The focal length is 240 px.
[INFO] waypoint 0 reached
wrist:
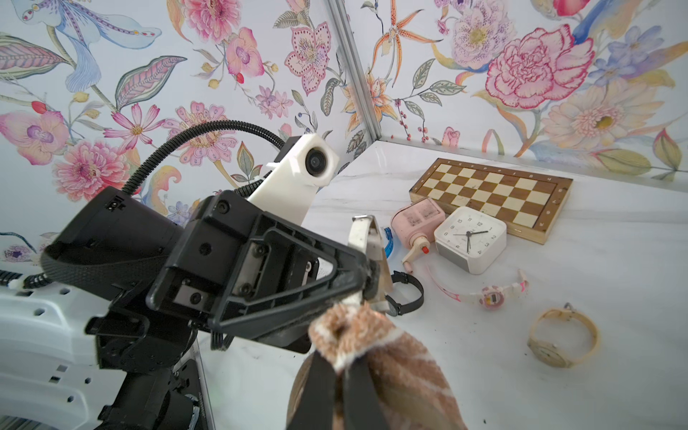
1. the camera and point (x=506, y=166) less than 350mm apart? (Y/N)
N
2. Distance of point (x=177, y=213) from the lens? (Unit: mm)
601
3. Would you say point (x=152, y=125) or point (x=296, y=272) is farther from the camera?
point (x=152, y=125)
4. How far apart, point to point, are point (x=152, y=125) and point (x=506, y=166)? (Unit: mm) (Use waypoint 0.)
770
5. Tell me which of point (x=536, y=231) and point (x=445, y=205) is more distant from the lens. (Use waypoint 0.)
point (x=445, y=205)
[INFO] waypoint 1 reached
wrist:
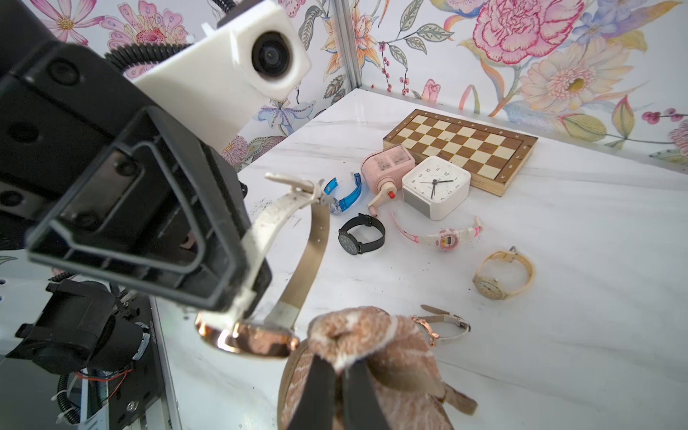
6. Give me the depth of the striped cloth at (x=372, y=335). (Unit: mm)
74
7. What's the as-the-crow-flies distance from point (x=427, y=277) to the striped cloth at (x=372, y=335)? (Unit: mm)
297
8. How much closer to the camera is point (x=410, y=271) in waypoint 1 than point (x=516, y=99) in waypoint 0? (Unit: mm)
133
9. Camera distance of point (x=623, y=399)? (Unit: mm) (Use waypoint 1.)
224
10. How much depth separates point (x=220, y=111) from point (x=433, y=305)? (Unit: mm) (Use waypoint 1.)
202
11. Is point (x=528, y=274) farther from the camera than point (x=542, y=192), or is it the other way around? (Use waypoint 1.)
point (x=542, y=192)
